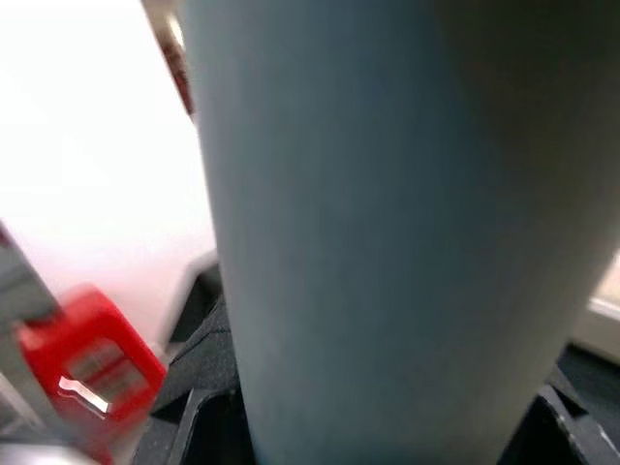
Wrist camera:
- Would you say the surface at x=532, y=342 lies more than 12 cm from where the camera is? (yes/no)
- No
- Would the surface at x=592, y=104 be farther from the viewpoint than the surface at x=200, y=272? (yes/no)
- No
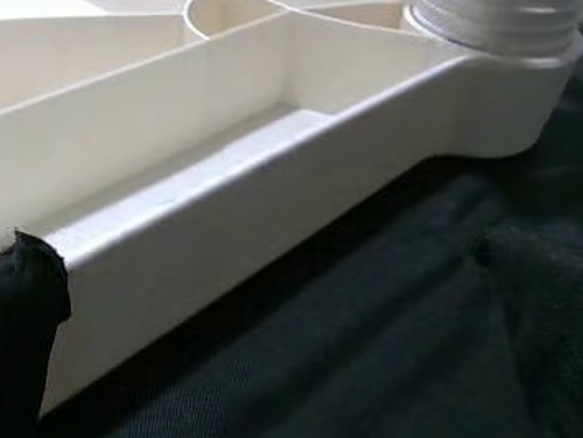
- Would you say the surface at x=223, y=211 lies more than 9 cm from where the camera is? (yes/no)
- Yes
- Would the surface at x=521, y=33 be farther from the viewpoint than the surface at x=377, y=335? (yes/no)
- Yes
